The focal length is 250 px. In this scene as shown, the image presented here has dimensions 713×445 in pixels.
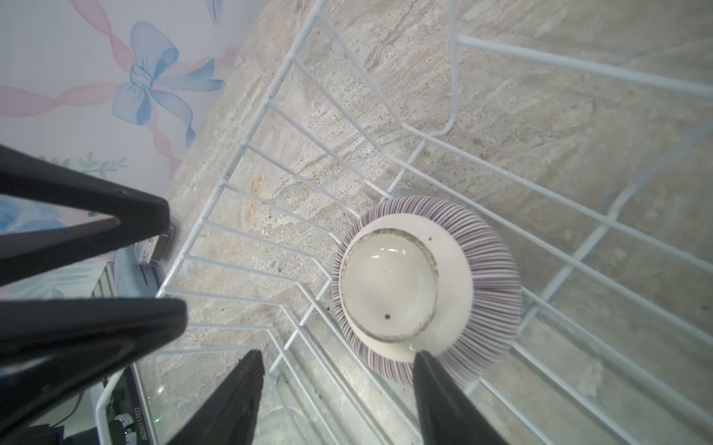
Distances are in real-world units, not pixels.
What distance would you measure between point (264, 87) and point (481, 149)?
0.948ft

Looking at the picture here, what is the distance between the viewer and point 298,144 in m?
0.287

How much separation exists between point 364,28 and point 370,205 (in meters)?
0.186

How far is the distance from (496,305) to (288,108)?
290 millimetres

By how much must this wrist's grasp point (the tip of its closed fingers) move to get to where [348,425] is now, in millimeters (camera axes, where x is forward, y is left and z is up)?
(103, -9, -101)

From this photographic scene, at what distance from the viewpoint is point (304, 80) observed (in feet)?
0.995

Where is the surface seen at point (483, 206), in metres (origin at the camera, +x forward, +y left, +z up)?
(0.178, -0.104, 0.010)

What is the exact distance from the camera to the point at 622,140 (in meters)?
0.147

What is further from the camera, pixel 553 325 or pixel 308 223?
pixel 308 223

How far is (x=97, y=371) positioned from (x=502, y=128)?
0.238m

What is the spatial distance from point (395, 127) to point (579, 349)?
190mm

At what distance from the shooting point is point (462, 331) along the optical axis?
11.2 cm

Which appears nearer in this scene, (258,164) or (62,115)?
(258,164)

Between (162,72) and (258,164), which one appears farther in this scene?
(162,72)

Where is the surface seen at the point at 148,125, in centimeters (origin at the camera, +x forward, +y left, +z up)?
(42.7, 32.3, 15.6)

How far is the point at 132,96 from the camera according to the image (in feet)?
1.295

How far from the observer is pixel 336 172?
0.250 m

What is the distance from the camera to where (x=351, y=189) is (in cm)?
23.8

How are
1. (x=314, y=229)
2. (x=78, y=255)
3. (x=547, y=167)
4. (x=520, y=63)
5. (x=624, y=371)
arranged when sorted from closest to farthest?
(x=78, y=255), (x=624, y=371), (x=547, y=167), (x=520, y=63), (x=314, y=229)

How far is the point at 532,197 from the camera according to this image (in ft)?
0.539

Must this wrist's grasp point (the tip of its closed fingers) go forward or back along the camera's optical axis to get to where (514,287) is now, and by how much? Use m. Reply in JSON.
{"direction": "forward", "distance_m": 0.023}

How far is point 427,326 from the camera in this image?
0.350ft

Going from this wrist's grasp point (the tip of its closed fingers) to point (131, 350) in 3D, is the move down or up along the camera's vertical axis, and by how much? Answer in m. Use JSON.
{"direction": "up", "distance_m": 0.018}

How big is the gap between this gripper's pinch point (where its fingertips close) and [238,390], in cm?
3.5

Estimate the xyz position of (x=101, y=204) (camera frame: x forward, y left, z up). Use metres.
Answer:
(0.081, 0.077, 0.006)

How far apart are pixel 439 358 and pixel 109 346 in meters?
0.120

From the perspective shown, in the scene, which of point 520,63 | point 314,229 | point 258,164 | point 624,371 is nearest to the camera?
point 624,371
